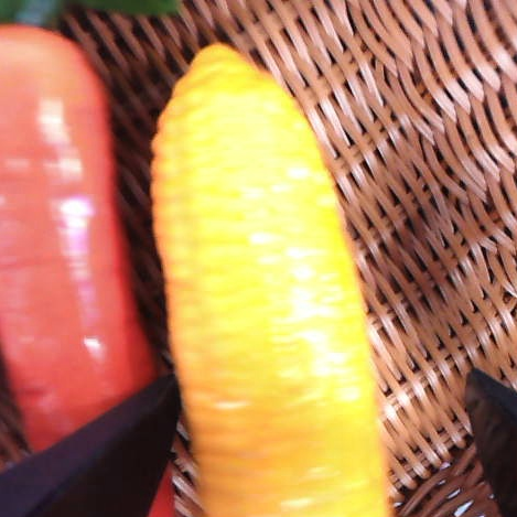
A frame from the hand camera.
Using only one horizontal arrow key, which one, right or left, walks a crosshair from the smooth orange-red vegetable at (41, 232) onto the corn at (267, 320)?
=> right
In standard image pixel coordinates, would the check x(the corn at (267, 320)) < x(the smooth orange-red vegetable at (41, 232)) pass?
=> no
